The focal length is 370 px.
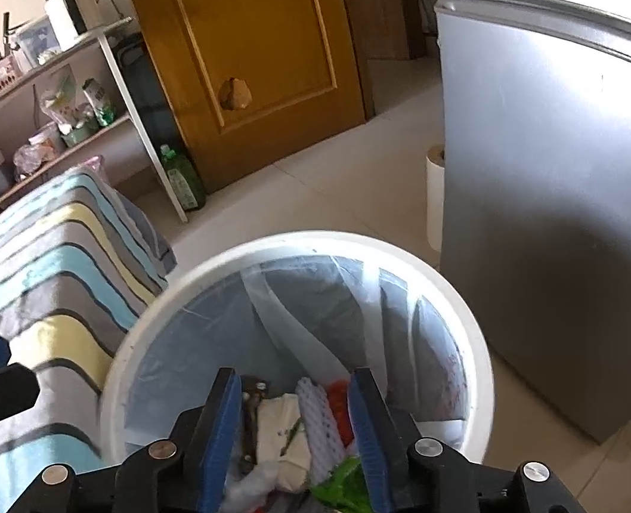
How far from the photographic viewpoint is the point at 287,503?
10.07 inches

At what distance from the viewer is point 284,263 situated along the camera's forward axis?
0.28m

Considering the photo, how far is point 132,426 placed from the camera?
202 mm

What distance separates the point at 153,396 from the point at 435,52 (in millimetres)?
2999

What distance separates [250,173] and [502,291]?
42.10 inches

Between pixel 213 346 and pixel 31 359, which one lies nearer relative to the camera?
pixel 31 359

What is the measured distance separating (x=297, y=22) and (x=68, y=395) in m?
1.37

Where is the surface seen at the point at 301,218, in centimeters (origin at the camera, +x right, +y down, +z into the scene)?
(-4.2, -11.5, 111.3)

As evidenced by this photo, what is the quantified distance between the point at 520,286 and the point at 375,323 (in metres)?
0.34

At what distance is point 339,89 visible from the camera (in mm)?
1396

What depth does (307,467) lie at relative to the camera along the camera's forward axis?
257 mm

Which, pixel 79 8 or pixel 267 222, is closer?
pixel 79 8

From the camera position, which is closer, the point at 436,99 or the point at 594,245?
the point at 594,245

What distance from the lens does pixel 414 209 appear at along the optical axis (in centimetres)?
105.6

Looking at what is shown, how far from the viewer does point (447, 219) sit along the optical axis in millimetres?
603

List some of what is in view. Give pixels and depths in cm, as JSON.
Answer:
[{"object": "silver fridge", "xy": [591, 222], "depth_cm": 34.0}, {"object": "round white trash bin", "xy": [472, 353], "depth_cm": 18.0}, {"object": "striped cloth", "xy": [55, 269], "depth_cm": 25.9}]

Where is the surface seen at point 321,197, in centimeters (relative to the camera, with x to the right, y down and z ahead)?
(1.9, -19.1, 117.7)

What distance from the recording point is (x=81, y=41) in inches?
28.26
